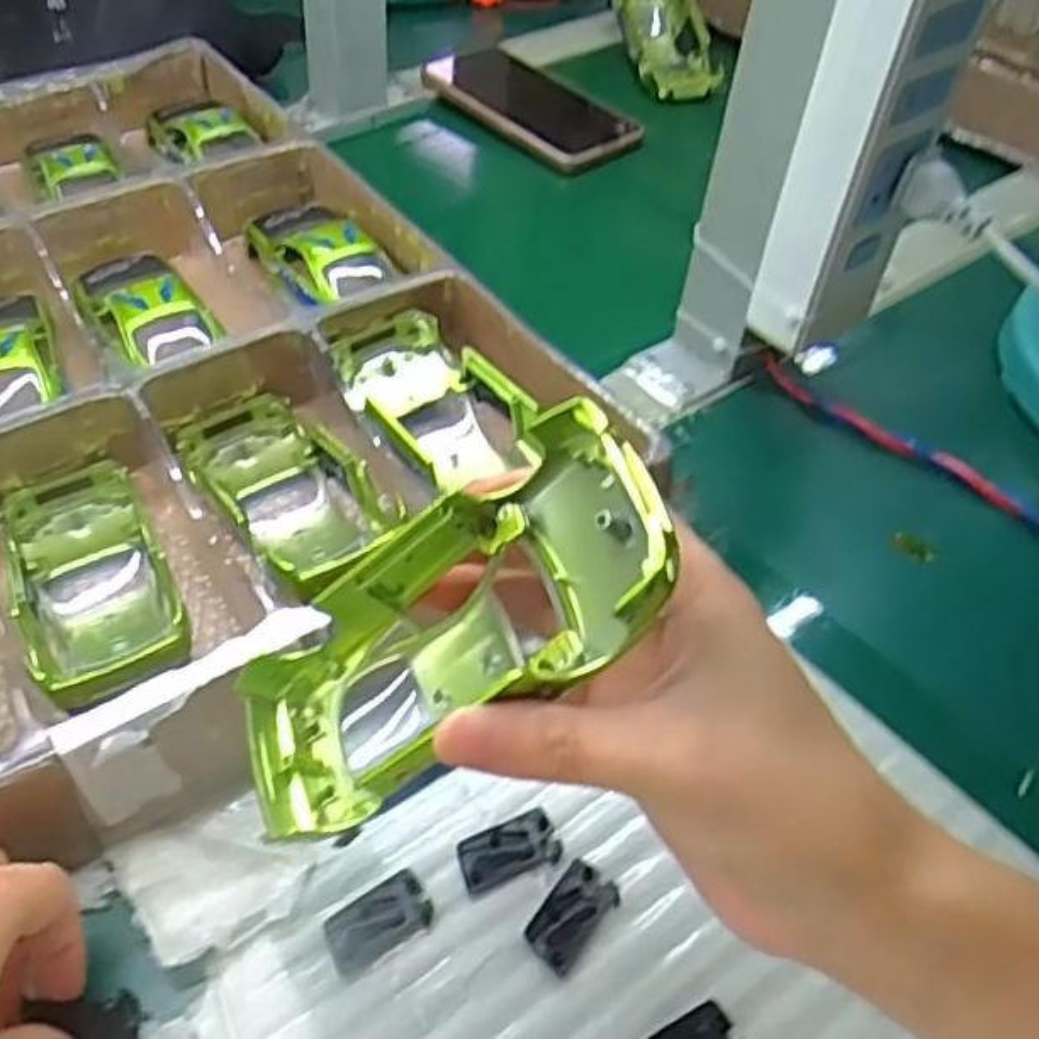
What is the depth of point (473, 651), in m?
0.226
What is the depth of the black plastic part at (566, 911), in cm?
29.8
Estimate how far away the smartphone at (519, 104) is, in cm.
67.5
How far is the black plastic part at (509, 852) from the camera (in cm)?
31.3
